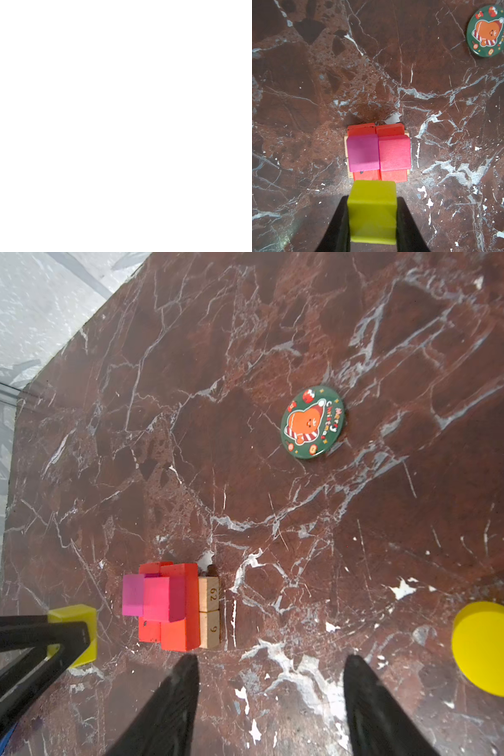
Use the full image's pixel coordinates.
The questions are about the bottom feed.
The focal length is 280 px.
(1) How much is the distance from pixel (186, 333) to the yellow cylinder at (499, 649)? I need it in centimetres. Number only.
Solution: 34.4
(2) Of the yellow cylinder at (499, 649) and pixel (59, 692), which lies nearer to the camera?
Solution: yellow cylinder at (499, 649)
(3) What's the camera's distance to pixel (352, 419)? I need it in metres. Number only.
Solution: 0.187
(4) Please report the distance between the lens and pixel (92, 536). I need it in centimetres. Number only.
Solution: 37.3
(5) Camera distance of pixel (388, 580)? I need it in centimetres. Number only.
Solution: 16.2
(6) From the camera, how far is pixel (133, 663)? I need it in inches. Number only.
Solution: 11.5
